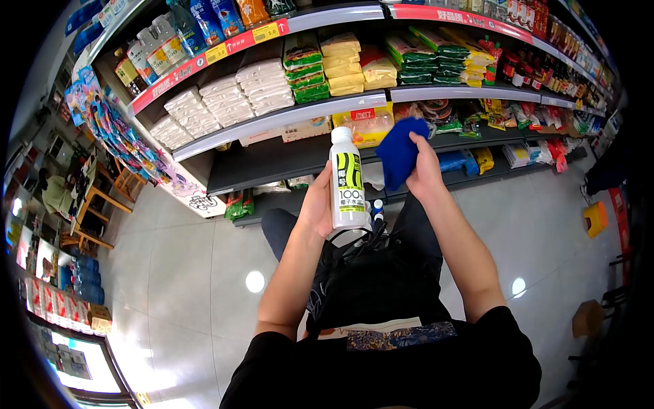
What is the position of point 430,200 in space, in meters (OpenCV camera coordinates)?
(0.185, 0.004, 0.332)

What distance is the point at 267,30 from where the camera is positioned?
1.224 ft

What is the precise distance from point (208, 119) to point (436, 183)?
71.7 centimetres

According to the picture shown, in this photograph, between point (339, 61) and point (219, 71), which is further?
point (219, 71)

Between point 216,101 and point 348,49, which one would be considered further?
point 216,101

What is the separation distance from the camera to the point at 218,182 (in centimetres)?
111.9

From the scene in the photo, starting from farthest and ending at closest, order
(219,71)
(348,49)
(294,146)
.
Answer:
(294,146), (219,71), (348,49)

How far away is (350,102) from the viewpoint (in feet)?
2.034

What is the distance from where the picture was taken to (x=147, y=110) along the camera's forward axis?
0.542m

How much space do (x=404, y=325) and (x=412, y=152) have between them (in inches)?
11.78

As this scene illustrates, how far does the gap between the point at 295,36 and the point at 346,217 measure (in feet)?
2.054

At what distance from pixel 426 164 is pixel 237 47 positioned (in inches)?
20.12

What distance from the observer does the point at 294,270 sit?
1.131ft

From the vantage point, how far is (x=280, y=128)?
0.913 meters

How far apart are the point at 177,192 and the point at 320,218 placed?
1.031m

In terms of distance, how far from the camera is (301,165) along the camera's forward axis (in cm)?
106.1

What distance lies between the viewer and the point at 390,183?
1.378ft

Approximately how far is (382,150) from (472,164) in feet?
2.795

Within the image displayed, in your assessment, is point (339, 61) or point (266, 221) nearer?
point (339, 61)

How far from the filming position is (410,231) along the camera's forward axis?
1.820 feet

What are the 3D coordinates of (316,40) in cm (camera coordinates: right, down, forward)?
(-2.4, -48.8, 51.4)

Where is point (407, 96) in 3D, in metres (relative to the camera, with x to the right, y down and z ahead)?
(0.275, -0.333, 0.592)

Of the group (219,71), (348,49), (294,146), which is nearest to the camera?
(348,49)
